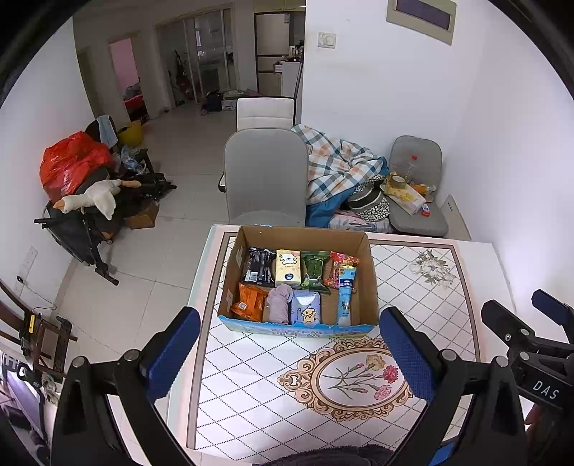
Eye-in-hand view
How far off is the point at (x=456, y=212) from whoever took this picture? I need it in cm. Answer: Around 101.0 cm
What's the range from the camera to the point at (x=357, y=282)? I need it in cm. Answer: Around 57.0 cm
How far away does the point at (x=372, y=209) sit from the point where this was shot? I need it in cm. Answer: Around 116.3 cm
How far does the point at (x=184, y=252) sit from the point at (x=372, y=209)? I need it in cm. Answer: Around 128.6 cm
I want to know how far the point at (x=320, y=75) is from the camera. I need it in cm. Answer: Around 88.8 cm
What's the straight distance from the point at (x=328, y=233) over to the point at (x=320, y=75)? I need it in cm. Answer: Around 91.0 cm
Estimate the camera's range to the point at (x=184, y=252). I need it in cm. Answer: Around 147.1 cm
Say whether the point at (x=149, y=113) sits closer to the lens than the point at (x=328, y=233) does. Answer: No
